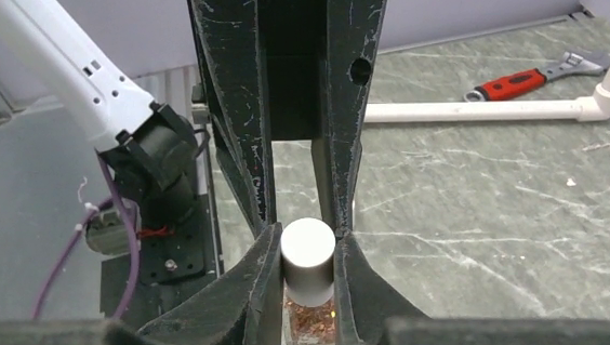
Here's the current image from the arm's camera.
Guess how far the cap at x=308, y=253 is from the lens. A rough figure will do. Don't use digits.
One hundred twenty-eight millimetres
I'd like the distance from the camera to pixel x=605, y=260. A rough figure will do. Don't use digits.
Four hundred ninety-three millimetres
What's the depth of the red-handled wrench at x=526, y=82 in this frame? A rough figure will do. Don't use digits.
Six hundred seventy-eight millimetres
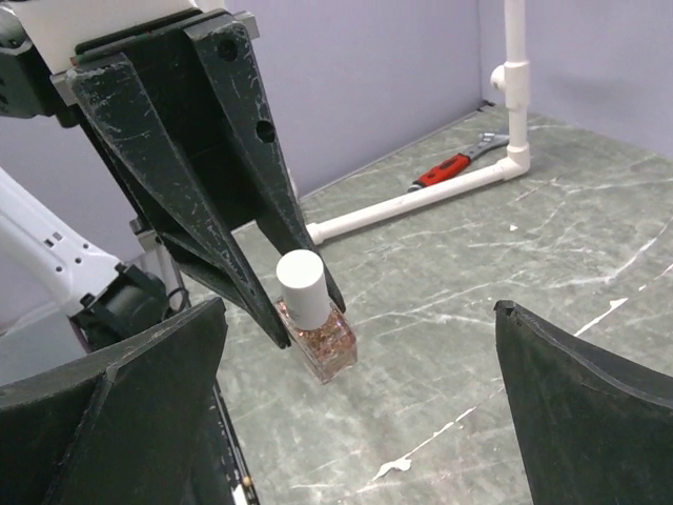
Guess how far the bottle at x=325, y=342 is from the lens. A rough figure will do. Don't use digits.
One hundred seventy-six millimetres
I'd like the distance from the camera to the red-handled wrench at x=451, y=166. A rough figure will do. Don't use digits.
Seven hundred fifty-three millimetres
What's the depth of pixel x=618, y=409 in this frame? A rough figure will do. Don't use digits.
Sixty-eight millimetres
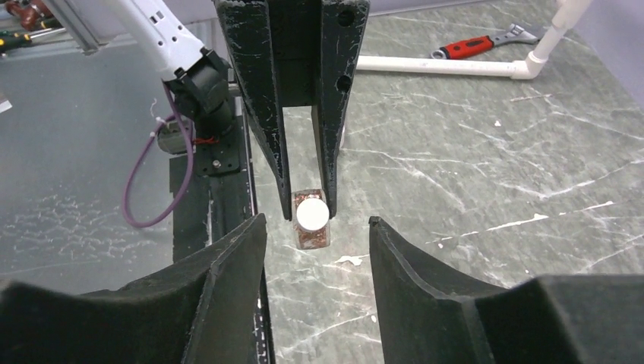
Guess how far pixel x=427, y=283 is from the lens. A rough figure will do. Don't use digits.
Seventy-three millimetres
I'd like the distance from the camera to the white pipe at x=440, y=67. A rough figure will do. Don't use digits.
Six hundred eighteen millimetres
What's the depth of the white cap at x=312, y=213 in this frame? A rough figure will do. Don't use digits.
One hundred fifty-eight millimetres
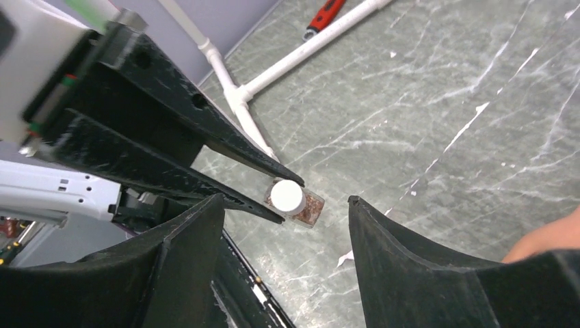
Guess how far the cap at x=286, y=195 is from the lens. A rough figure will do. Don't use digits.
One hundred forty-four millimetres
I'd like the distance from the camera to pixel x=206, y=242. A rough figure will do. Don't use digits.
One hundred twenty-one millimetres
What's the depth of pixel x=445, y=128 in this frame? A rough figure will do. Don't use digits.
Four hundred forty-six millimetres
